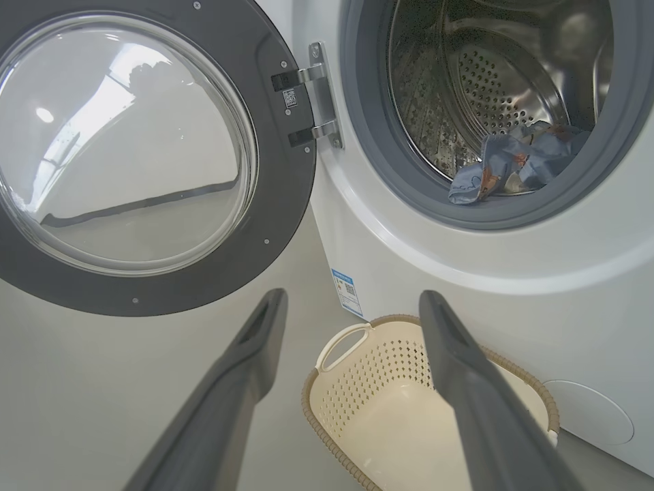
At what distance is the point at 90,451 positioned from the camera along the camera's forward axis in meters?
0.59

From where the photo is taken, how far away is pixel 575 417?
39.9 cm

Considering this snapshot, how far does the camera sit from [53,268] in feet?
1.37

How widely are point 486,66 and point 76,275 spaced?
0.72 metres

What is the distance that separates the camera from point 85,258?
1.390 ft

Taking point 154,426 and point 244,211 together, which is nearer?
point 244,211

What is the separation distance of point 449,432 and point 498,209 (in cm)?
34.0

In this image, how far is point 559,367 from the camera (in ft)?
1.26

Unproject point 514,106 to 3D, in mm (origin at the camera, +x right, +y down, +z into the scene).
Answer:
(335, -250, 575)

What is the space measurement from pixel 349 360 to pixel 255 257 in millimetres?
215

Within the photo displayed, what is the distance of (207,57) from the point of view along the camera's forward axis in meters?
0.39

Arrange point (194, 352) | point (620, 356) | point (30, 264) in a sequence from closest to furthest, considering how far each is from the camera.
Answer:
point (620, 356), point (30, 264), point (194, 352)

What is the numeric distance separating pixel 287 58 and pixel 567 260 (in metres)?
0.41

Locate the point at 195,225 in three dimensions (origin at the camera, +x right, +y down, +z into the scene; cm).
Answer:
(-18.1, -2.7, 45.9)

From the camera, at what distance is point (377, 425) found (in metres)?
0.52

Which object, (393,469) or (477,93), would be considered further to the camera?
(477,93)

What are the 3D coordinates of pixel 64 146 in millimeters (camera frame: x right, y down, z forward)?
(-289, -109, 367)

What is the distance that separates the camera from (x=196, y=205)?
1.468ft

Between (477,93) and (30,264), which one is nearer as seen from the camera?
(30,264)

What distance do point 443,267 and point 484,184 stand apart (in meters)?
0.13

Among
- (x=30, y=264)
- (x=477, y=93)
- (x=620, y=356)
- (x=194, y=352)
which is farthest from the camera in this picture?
(x=194, y=352)

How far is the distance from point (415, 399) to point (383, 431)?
74 millimetres

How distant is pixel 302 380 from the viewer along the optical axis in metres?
0.63
